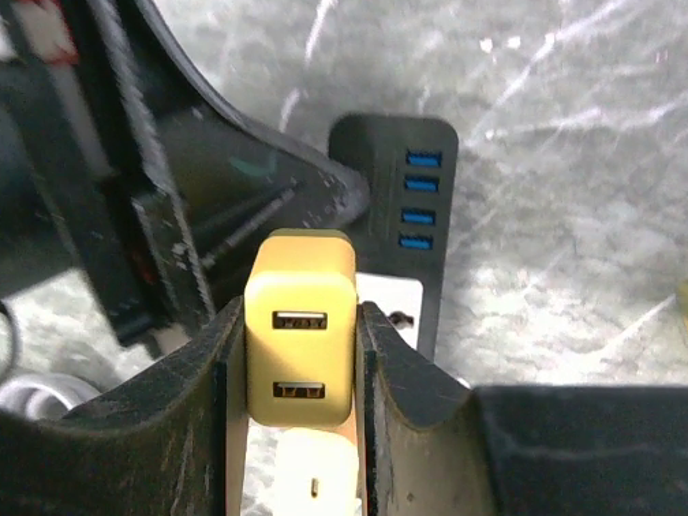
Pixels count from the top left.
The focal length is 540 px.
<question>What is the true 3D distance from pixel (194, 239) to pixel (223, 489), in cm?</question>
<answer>6 cm.</answer>
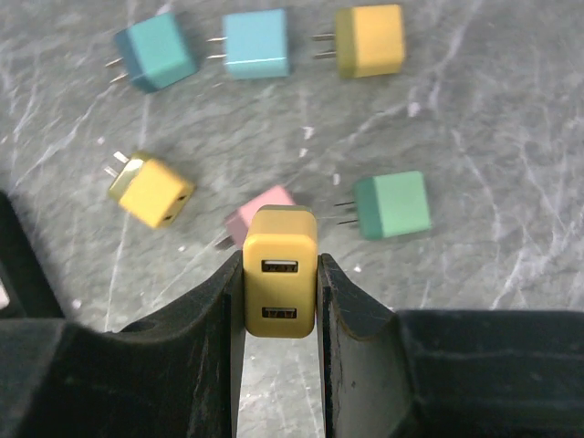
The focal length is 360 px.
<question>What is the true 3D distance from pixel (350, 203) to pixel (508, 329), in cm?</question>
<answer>23 cm.</answer>
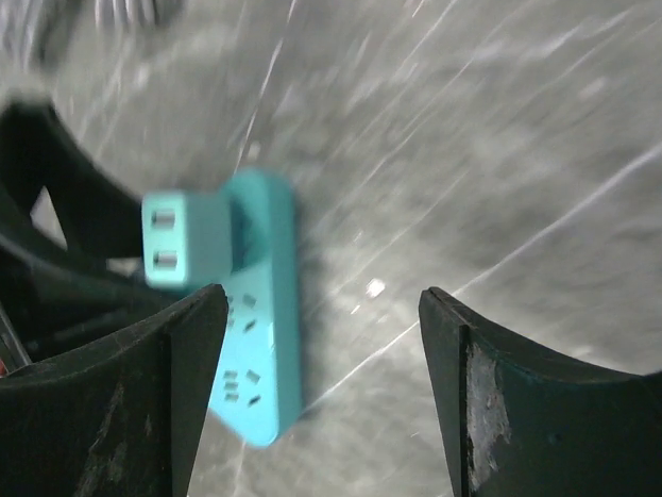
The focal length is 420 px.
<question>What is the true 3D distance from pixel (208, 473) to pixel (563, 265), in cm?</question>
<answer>27 cm.</answer>
